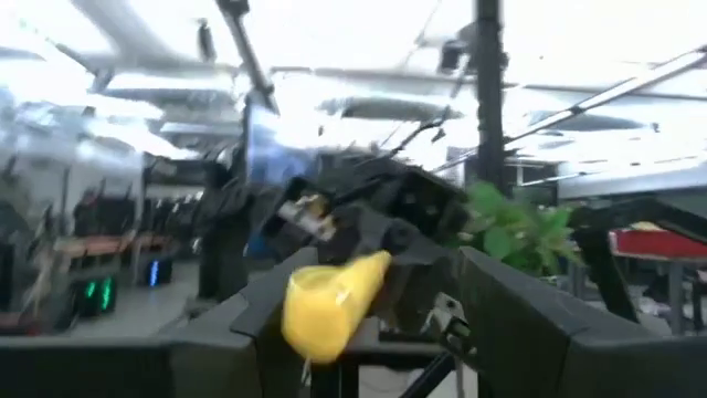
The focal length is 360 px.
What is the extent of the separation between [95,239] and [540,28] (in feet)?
17.312

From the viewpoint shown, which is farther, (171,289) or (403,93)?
(171,289)

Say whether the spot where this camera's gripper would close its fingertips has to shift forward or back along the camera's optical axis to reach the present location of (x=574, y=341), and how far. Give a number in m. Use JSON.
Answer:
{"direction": "back", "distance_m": 0.052}

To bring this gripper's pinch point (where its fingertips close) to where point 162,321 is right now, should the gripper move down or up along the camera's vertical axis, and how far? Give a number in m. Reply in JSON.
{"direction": "down", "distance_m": 1.283}

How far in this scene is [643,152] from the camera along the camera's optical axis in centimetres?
439.7

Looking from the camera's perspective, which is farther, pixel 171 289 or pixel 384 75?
pixel 171 289

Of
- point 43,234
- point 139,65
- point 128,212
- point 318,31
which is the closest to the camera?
point 318,31

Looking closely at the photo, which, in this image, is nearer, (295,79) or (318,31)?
(318,31)

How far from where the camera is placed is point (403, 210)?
27.6 cm

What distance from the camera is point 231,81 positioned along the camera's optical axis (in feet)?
14.310

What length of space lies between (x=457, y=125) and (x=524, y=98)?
2.943 ft

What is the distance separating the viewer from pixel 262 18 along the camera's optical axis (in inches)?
128.66

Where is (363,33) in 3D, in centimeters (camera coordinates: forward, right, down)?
(343.8, 7.5, -162.5)

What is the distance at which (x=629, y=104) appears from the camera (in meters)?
4.171

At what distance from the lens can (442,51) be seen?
3.667 m

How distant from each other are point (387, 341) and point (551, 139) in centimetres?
464.7

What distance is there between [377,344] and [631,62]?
414.3 centimetres

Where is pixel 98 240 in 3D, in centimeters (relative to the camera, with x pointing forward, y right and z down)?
(429.2, -311.7, 46.1)

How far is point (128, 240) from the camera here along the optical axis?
463.5 cm

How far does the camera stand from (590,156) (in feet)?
15.012

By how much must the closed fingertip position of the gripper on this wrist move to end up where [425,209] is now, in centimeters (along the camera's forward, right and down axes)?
(16.5, 4.3, -1.4)

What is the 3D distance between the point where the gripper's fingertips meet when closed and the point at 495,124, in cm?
45.8

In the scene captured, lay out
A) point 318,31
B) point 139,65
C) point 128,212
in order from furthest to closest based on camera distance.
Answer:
1. point 128,212
2. point 139,65
3. point 318,31

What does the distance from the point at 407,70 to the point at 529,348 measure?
4264 millimetres

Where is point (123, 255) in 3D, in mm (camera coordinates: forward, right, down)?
(4538, -2981, 684)

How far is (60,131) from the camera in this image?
4.071 m

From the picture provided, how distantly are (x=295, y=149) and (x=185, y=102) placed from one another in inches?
156.90
